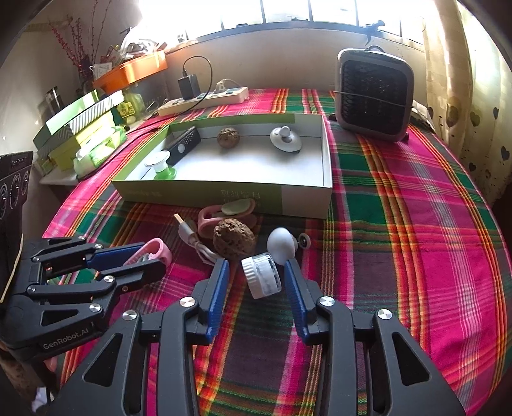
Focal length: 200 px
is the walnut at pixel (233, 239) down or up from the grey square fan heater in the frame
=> down
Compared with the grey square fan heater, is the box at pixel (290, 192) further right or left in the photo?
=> left
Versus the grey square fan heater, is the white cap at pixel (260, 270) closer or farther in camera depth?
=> closer
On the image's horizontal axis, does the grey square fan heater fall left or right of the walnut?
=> right
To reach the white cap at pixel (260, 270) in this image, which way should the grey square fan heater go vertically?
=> down
